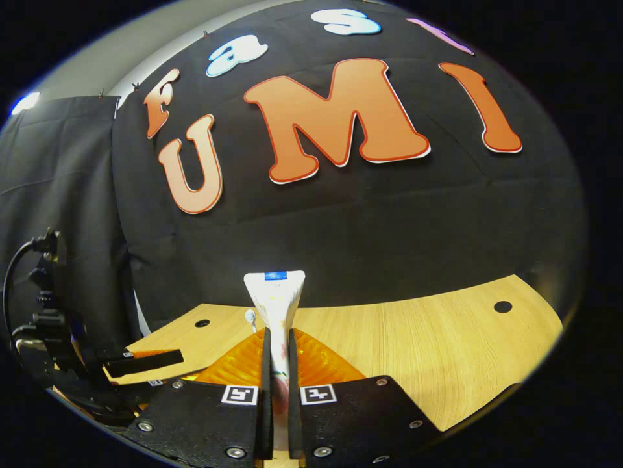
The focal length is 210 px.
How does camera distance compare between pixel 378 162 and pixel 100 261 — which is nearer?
pixel 378 162

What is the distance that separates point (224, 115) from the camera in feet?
1.416

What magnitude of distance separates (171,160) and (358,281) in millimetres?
695

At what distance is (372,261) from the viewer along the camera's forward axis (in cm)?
44.9

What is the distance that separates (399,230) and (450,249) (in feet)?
0.452

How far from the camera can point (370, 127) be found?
35.4cm

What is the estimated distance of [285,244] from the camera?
498mm

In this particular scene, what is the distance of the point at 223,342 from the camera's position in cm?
40.2

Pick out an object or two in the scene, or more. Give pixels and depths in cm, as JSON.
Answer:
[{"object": "toothpaste", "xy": [274, 301], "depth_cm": 14.0}]

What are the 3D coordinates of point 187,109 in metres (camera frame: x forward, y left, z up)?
(0.455, 0.368, 0.459)

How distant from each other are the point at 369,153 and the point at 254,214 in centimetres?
31.1

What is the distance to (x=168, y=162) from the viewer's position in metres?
0.535

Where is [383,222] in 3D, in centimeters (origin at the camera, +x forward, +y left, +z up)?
(41.5, -15.2, 2.7)

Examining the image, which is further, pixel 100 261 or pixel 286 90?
pixel 100 261

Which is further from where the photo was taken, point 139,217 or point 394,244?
point 139,217

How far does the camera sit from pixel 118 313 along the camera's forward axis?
1.700ft

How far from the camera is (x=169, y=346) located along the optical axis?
37.0 centimetres

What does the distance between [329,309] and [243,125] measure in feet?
1.879
